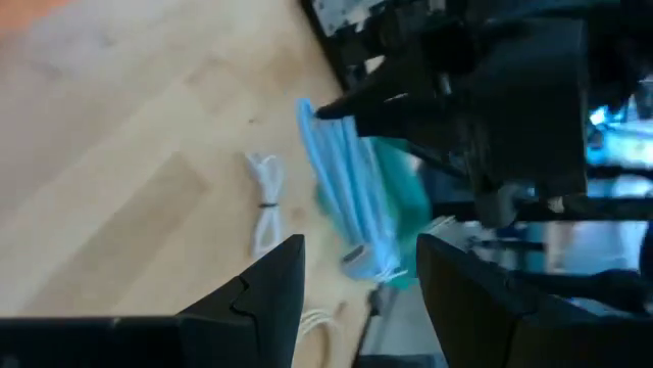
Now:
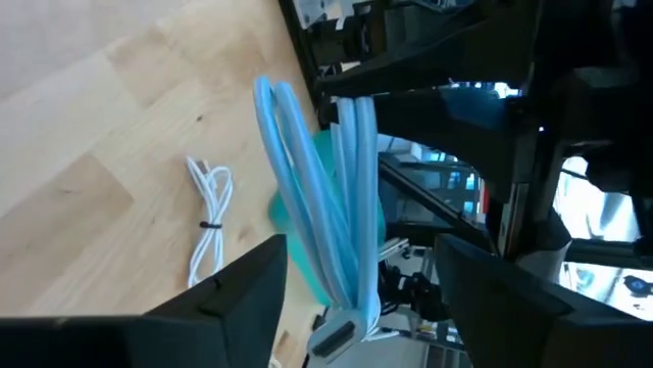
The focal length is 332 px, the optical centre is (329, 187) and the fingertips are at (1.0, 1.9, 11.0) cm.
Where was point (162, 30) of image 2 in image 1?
[219, 57]
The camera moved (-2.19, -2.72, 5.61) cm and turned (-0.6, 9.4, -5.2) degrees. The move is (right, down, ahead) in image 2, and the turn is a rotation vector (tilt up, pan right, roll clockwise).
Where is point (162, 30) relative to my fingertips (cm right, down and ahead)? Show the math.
In image 1: (219, 57)
Lens distortion: small
Without the rotation = (219, 57) rotated by (0.6, -9.4, 5.2) degrees = (168, 31)
Disparity in x = 168 - 162 = 6 px, too small to triangulate
Estimated depth: about 26.2 cm
Right of the camera: about -13.3 cm
Down from the camera: about -12.6 cm
Offset = (right, down, depth) - fingertips = (-13.3, -12.6, 26.2) - (1.0, 1.9, 11.0) = (-14.3, -14.5, 15.2) cm
Between the fingers? no
